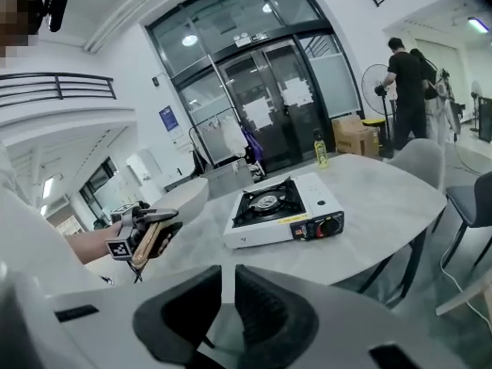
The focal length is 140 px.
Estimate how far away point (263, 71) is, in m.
2.105
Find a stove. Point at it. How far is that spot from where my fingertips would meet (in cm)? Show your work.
Where the fingertips would meet: pixel (219, 265), depth ≈ 10.7 cm
Stove: pixel (285, 213), depth ≈ 36.7 cm
Ahead = object depth − fingertip depth = 36.7 − 10.7 = 26.0 cm
Right of the fingertips ≈ 16.1 cm
Down from the fingertips ≈ -1.2 cm
Straight-line distance = √(ahead² + right² + down²) = √(26.0² + 16.1² + (-1.2)²) = 30.6 cm
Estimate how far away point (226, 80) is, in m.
2.298
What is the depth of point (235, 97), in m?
2.427
